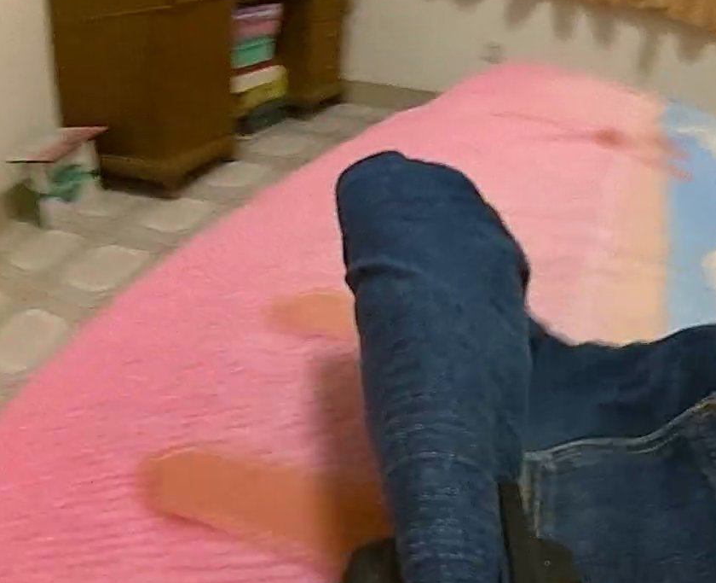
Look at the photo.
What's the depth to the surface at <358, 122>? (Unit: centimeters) Approximately 217.9 centimeters.
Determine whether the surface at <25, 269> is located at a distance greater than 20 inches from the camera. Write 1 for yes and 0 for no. 1
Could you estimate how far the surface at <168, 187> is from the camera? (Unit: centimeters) That's 155.2 centimeters.
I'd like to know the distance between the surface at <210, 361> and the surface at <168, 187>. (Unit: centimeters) Around 143.1 centimeters.
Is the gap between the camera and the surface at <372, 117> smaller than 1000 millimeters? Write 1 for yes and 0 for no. 0
